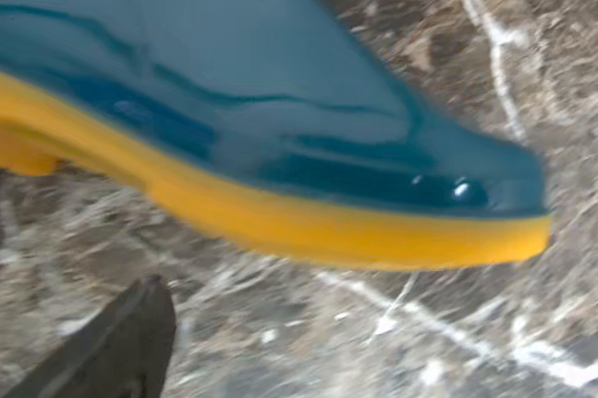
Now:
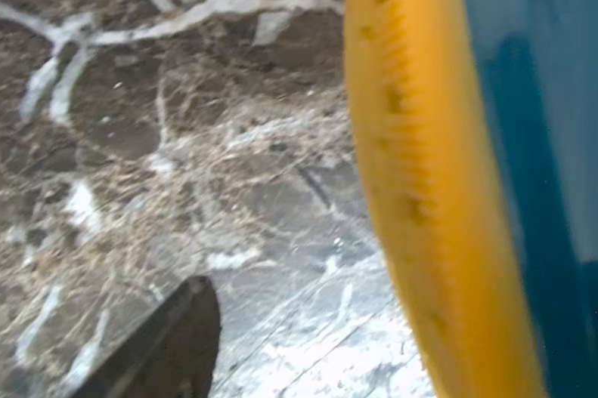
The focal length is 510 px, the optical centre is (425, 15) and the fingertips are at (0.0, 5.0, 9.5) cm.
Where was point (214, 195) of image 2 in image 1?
[59, 271]
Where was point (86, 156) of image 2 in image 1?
out of view
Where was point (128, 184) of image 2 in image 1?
out of view
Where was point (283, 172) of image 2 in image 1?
[117, 237]
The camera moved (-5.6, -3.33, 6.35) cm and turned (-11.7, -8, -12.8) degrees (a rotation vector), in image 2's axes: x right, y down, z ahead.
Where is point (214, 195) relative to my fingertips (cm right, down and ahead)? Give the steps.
In image 1: (59, 271)
Lens distortion: small
With the camera's turn undone = (59, 271) rotated by (11.7, 8, 12.8) degrees = (145, 71)
Shift in y = 71 - 195 = -124 px
Pixels from centre = 71 - 15 = 56 px
Depth = (focal length * move down - pixels from centre * move ahead) / shift = (510 * (-3.33) - 56 * 6.35) / (-124) = (-1698.3 - 355.6) / (-124) = -2053.9 / (-124) = 16.6 cm
Right of the camera: about -6.9 cm
Down from the camera: about 5.5 cm
From the fingertips = (right, down, depth) - fingertips = (-6.9, 5.5, 16.6) - (0.0, 5.0, 9.5) = (-6.9, 0.5, 7.1) cm
Would closing now pinch that exact spot? no
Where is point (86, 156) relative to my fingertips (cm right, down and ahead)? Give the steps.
In image 1: out of view, so can't triangulate
Depth by eye: about 15.3 cm
Right of the camera: about -10.2 cm
Down from the camera: about 4.0 cm
From the fingertips = (right, down, depth) - fingertips = (-10.2, 4.0, 15.3) - (0.0, 5.0, 9.5) = (-10.2, -1.0, 5.8) cm
Would closing now pinch that exact spot? no
